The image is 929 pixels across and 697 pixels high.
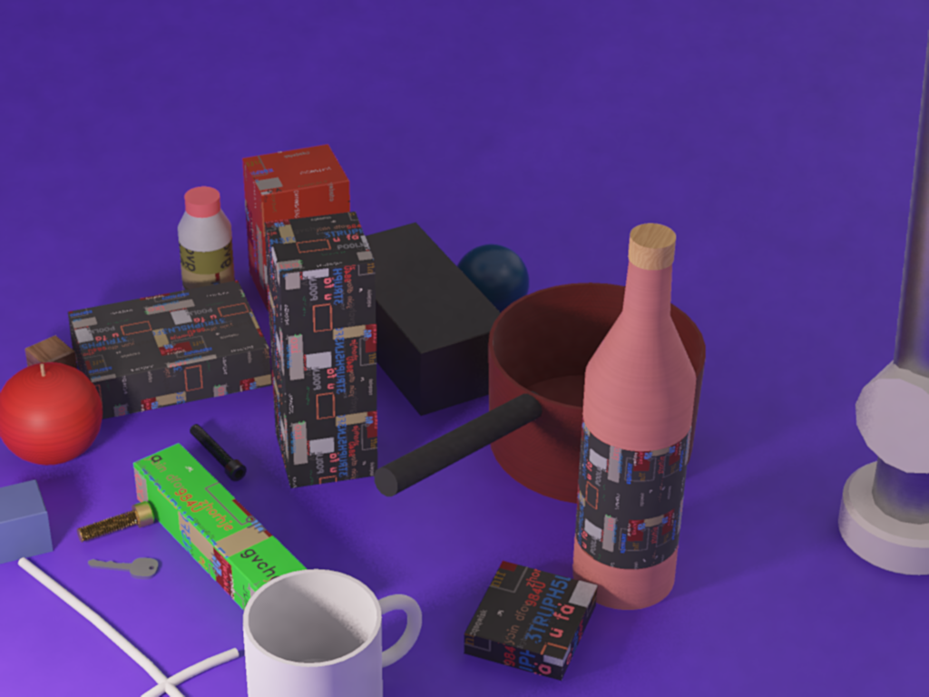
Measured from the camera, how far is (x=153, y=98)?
2.02m

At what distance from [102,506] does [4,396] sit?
11.5 cm

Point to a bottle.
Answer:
[205, 240]

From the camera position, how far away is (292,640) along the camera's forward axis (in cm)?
136.0

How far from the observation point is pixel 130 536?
1482 millimetres

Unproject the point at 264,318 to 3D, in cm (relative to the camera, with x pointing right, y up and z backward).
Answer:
(-17.5, 2.7, -171.3)

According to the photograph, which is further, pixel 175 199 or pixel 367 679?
pixel 175 199

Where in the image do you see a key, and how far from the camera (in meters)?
(134,568), 1.449 meters

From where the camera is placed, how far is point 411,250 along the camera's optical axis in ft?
5.52

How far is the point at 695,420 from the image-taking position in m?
1.54

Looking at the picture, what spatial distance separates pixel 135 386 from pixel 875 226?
72.0cm

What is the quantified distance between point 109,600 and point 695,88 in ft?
3.04

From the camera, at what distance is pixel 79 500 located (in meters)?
1.51

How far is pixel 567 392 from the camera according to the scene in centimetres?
162.7

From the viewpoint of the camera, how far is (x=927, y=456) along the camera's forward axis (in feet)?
4.57

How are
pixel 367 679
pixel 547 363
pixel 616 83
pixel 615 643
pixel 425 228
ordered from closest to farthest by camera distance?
pixel 367 679
pixel 615 643
pixel 547 363
pixel 425 228
pixel 616 83

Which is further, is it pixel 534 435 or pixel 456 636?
pixel 534 435

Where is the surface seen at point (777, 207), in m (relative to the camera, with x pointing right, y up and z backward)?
(0.300, 0.135, -1.872)

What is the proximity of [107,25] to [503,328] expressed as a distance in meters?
0.80
